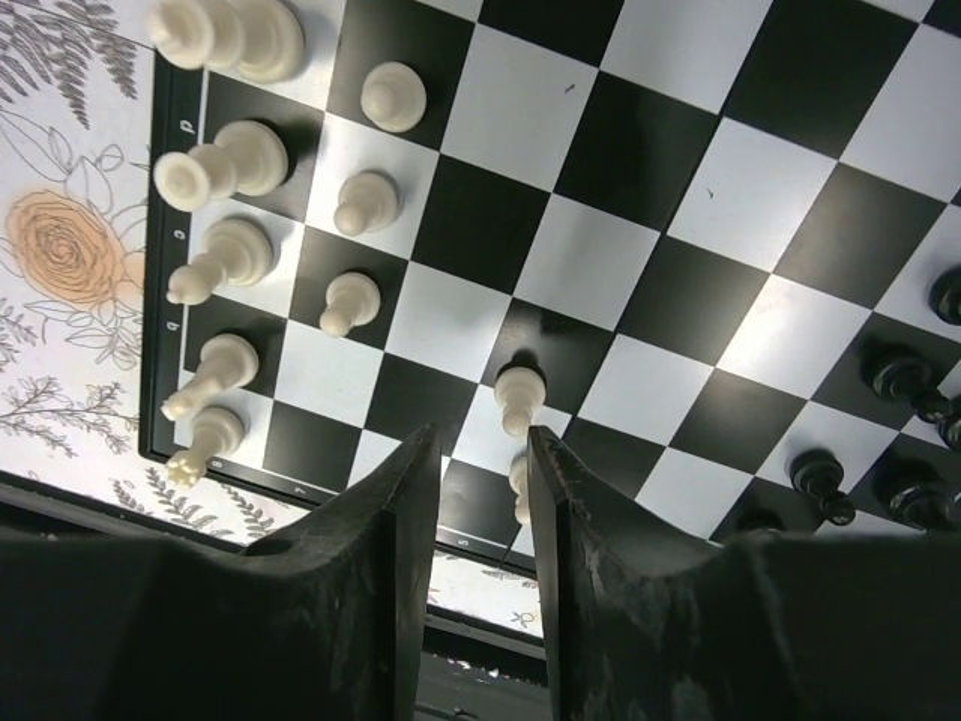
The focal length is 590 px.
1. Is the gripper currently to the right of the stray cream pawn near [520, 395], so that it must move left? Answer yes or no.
no
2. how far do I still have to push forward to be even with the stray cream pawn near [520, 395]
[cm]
2.6 centimeters
